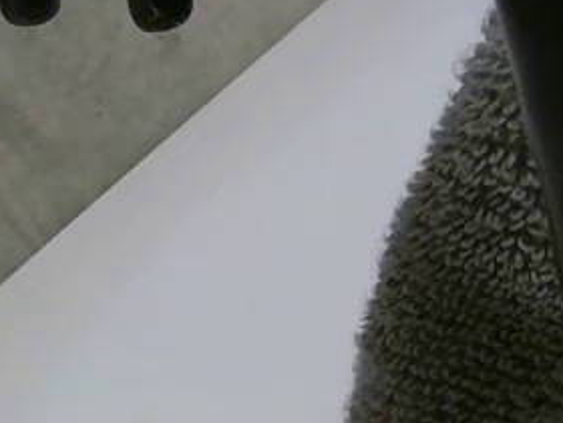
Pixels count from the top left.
Let me check the distance from pixel (401, 33) to pixel (230, 270).
a: 172 cm
b: 96 cm
c: 30 cm
d: 53 cm
Answer:
c
Give me the direct distance from pixel (129, 156) to pixel (13, 85).
a: 6 cm
b: 12 cm
Answer:
b
distance from camera to pixel (129, 156)?
a: 46 cm
b: 105 cm
c: 31 cm
d: 70 cm
Answer:
d
which of pixel (230, 270) and pixel (401, 33) does the camera see from farther away
a: pixel (401, 33)
b: pixel (230, 270)
Answer:
a
Is pixel (173, 389) more in the foreground than pixel (13, 85)?
a: No
b: Yes
Answer:
b
For this image, determine the depth of pixel (216, 127).
a: 45 cm
b: 68 cm
c: 30 cm
Answer:
b
How far away from the viewer does pixel (31, 41) sit?
a: 223 cm
b: 119 cm
c: 63 cm
d: 34 cm
Answer:
c
So how far is pixel (31, 41) from pixel (173, 389)?
a: 37 cm
b: 18 cm
Answer:
a
